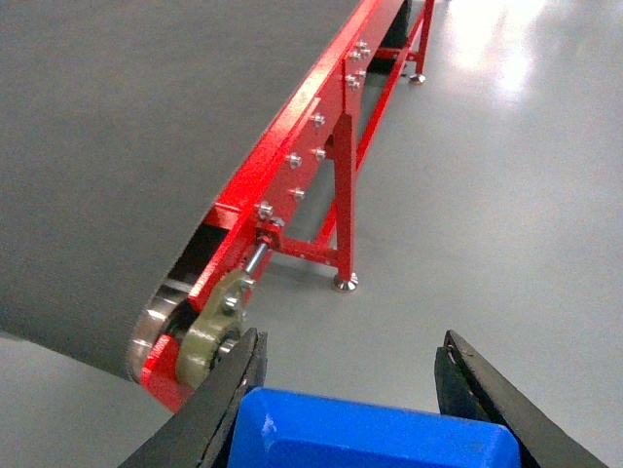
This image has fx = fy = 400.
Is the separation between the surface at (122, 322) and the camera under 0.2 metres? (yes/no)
No

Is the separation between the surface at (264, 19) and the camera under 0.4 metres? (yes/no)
No

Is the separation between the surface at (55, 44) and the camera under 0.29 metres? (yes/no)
No

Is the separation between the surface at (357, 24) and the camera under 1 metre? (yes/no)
Yes

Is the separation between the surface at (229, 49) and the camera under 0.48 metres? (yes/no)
No

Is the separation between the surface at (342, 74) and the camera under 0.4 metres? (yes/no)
No

